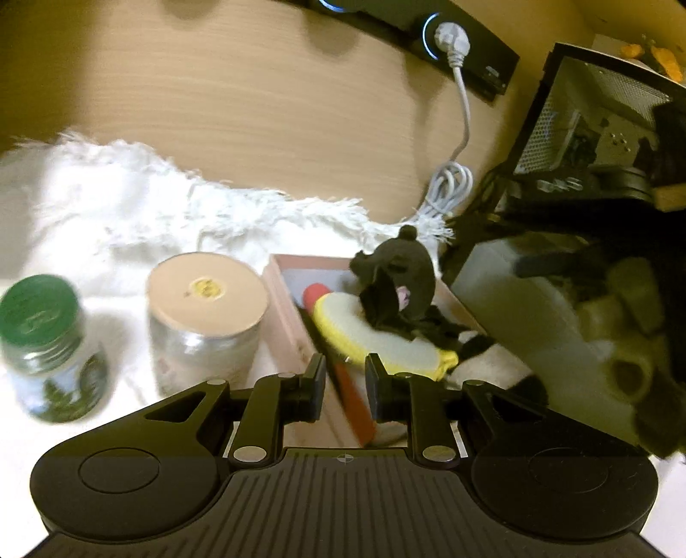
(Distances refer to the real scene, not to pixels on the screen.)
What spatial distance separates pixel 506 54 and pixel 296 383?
0.459 m

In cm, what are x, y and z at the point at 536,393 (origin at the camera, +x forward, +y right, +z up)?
(21.6, 15.7, -8.9)

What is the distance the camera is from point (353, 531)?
4.0cm

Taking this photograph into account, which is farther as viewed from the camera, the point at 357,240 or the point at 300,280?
the point at 357,240

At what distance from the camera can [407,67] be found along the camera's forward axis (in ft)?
0.979

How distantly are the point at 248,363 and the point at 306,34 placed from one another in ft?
0.979

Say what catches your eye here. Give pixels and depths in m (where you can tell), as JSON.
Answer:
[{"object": "pink box", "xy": [286, 318]}, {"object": "yellow-and-white plush", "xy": [377, 339], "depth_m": 0.215}, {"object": "smooth wooden table", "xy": [240, 99], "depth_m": 0.260}, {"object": "black plush", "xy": [397, 275]}, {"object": "shaggy white rug", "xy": [129, 206], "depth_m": 0.226}]

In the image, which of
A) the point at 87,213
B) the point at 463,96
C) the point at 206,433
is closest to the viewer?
the point at 206,433

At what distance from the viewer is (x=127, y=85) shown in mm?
198

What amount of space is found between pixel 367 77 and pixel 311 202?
15.7 centimetres

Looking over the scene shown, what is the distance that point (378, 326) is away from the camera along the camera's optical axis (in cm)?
22.3

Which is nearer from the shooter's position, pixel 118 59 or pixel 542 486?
pixel 542 486

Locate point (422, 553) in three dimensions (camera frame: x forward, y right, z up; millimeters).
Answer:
(35, 12, -41)

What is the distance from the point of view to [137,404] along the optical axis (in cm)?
17.9

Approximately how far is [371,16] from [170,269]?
0.306 meters

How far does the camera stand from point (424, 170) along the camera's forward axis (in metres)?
0.398

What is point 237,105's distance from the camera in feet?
0.863

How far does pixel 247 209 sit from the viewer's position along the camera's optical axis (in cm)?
30.8
